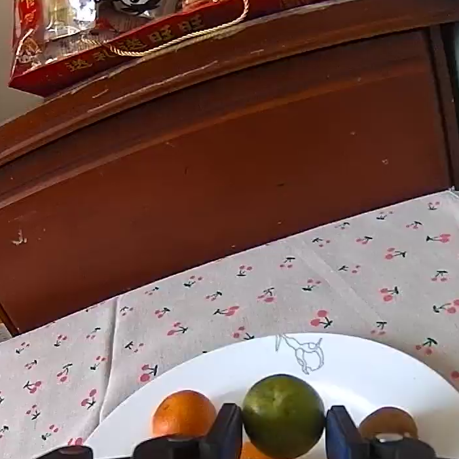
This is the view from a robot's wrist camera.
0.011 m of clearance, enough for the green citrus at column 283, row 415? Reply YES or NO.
NO
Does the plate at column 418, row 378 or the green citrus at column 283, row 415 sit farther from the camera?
The plate
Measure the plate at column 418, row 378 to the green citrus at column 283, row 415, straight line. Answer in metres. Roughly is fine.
0.10 m
